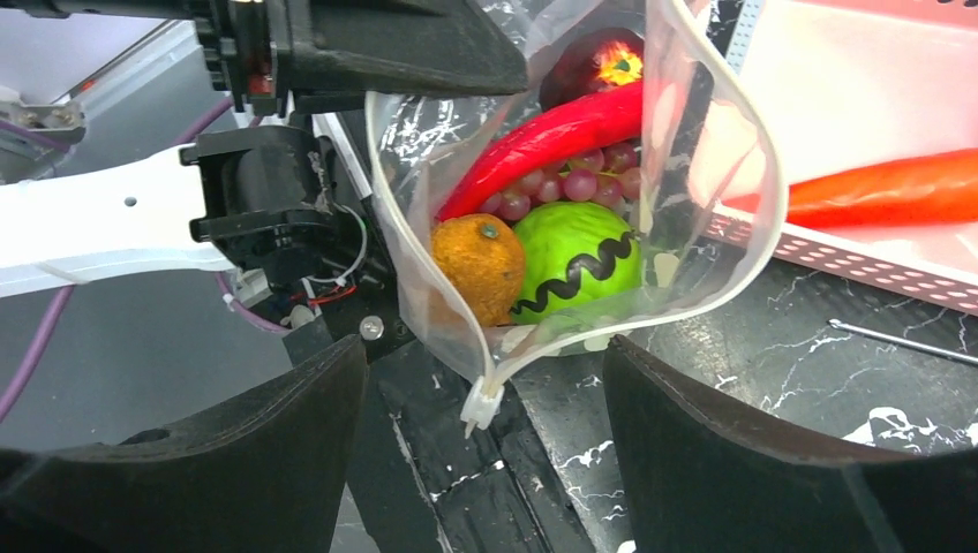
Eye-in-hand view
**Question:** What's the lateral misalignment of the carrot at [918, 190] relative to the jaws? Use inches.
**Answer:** 10.2 inches right.

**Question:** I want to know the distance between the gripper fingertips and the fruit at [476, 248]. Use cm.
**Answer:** 7.7 centimeters.

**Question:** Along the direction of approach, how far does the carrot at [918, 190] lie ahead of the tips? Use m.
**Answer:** 0.146 meters.

